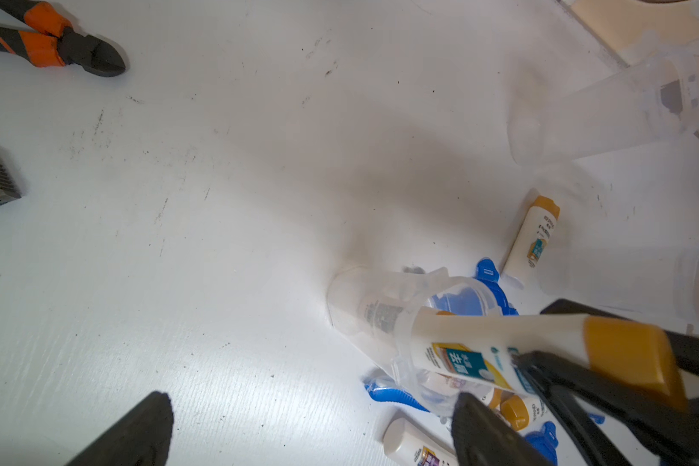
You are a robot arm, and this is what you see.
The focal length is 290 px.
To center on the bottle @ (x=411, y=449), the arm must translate right.
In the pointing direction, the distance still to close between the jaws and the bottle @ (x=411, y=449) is 4.6 inches.
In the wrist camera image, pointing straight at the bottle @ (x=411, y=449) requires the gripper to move down.
